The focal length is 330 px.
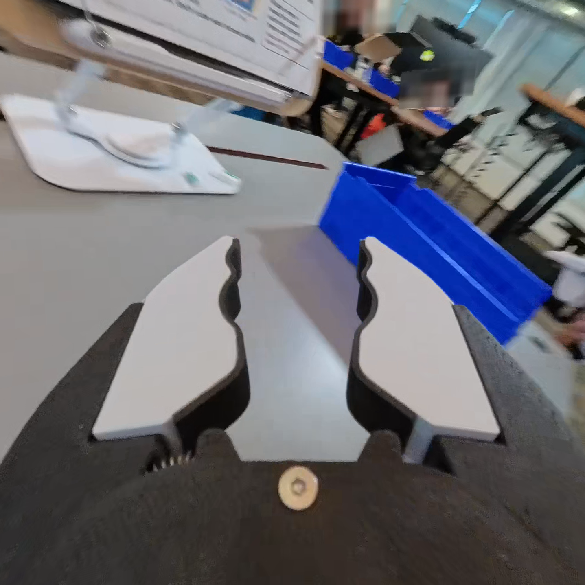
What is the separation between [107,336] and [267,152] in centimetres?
58.9

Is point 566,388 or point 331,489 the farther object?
point 566,388

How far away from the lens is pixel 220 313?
90 millimetres

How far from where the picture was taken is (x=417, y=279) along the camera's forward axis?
10.1 centimetres

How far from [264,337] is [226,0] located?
0.298m

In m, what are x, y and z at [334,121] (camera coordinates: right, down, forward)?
(0.596, -2.453, 4.439)

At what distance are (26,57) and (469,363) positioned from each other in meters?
2.721

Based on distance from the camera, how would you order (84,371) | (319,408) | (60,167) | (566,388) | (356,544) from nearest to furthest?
(356,544)
(84,371)
(319,408)
(60,167)
(566,388)

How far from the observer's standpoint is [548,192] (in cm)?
144.4

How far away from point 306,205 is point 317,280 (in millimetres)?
182

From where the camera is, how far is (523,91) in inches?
53.77

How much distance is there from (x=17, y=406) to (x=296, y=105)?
1.270 ft

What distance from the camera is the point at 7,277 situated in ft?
0.739

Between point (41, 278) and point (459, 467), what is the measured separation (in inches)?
10.80

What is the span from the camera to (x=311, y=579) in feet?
0.147

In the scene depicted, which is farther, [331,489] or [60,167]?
[60,167]

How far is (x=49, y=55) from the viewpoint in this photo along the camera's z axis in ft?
6.254

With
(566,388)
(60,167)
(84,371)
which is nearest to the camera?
(84,371)

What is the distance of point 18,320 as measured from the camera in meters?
0.212

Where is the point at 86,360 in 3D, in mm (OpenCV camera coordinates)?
(-47, 15, 78)

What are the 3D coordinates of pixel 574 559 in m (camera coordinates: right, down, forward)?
(0.040, 0.037, 0.048)

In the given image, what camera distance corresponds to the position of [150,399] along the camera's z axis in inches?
2.76
